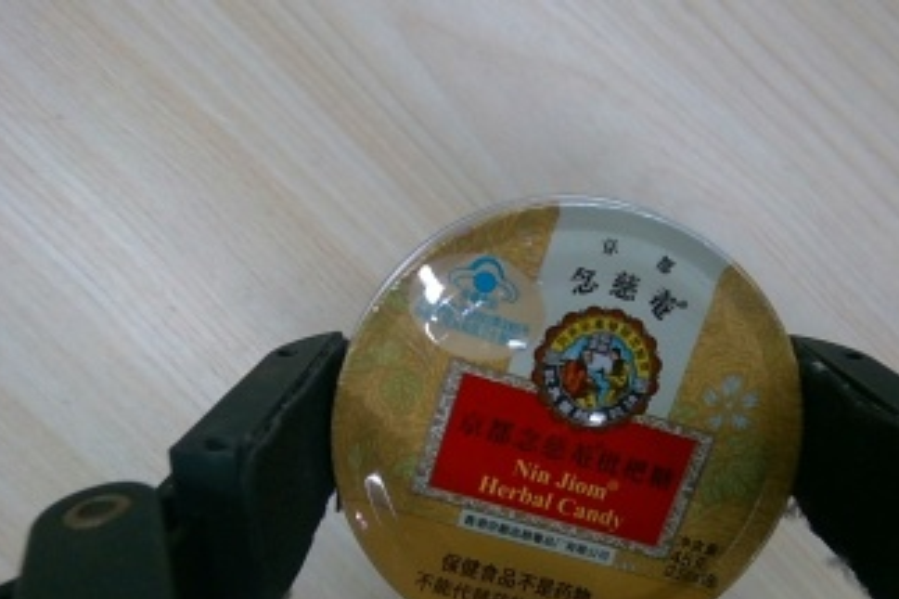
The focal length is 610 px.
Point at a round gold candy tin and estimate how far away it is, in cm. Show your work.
Pixel: (569, 402)
Edges: (335, 424), (800, 424)
Apparent size = 800 − 335 = 465 px
Actual size ≈ 6.0 cm
Depth = focal length × actual size / apparent size = 610 × 6.0 / 465 = 7.9 cm
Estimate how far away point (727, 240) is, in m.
0.16
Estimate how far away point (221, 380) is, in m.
0.15
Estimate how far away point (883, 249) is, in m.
0.16
